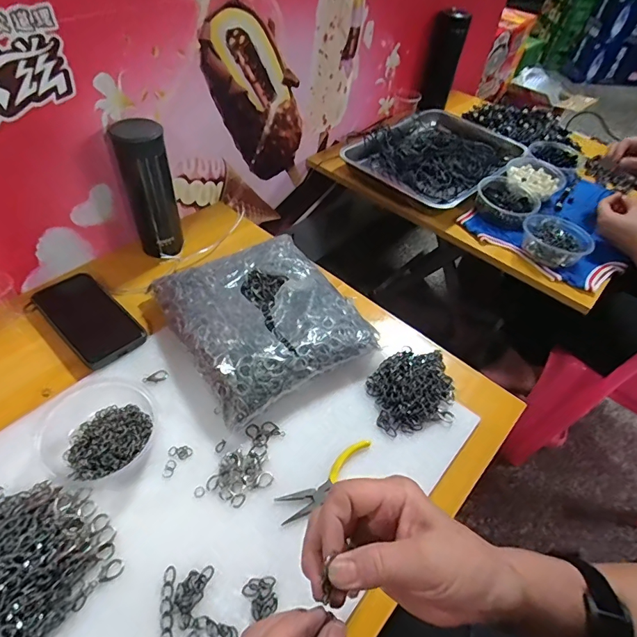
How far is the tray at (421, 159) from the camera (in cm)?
90.0
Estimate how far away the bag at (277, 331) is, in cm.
56.1
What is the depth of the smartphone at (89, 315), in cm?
57.5
